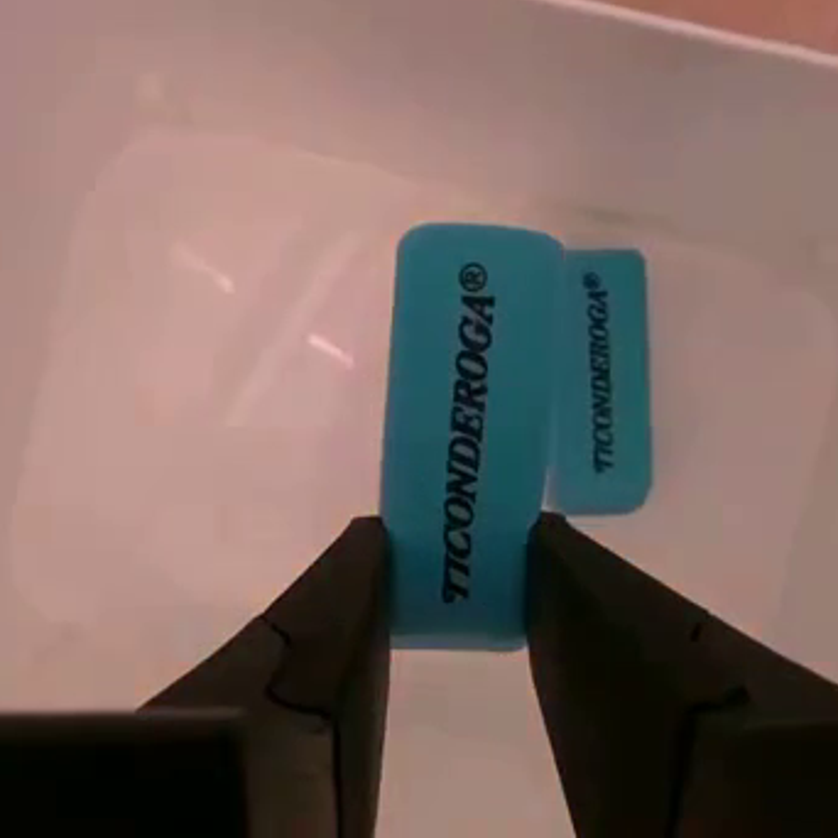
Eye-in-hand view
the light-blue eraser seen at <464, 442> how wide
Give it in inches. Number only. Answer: 0.8
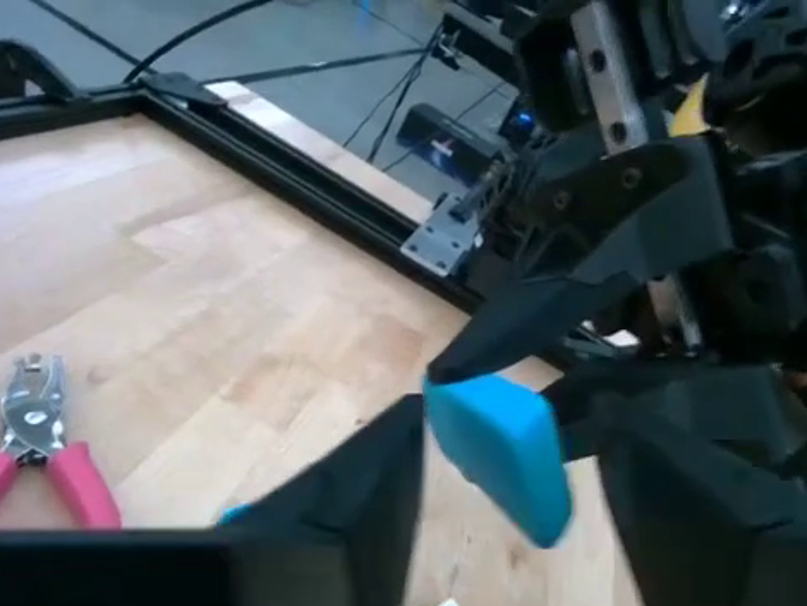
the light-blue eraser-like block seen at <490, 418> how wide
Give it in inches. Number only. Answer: 1.2
